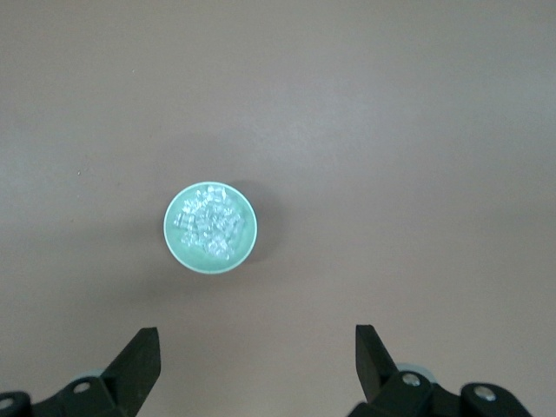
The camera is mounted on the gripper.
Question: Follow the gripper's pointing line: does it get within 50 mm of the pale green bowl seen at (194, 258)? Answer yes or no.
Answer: no

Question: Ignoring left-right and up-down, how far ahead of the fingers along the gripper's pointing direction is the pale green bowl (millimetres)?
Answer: 341 mm

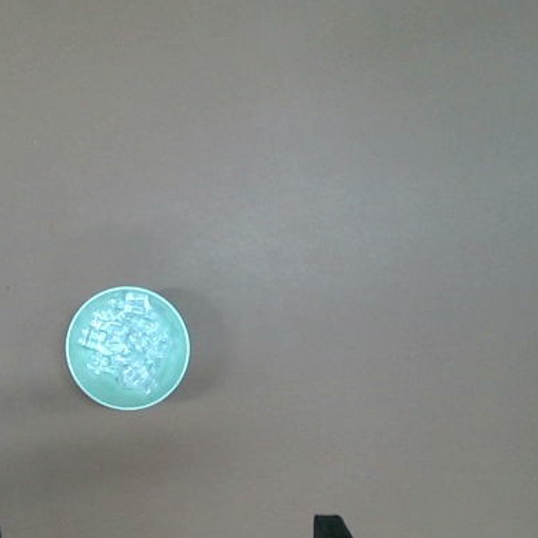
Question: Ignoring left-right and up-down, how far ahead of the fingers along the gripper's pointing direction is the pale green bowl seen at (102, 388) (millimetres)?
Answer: 431 mm

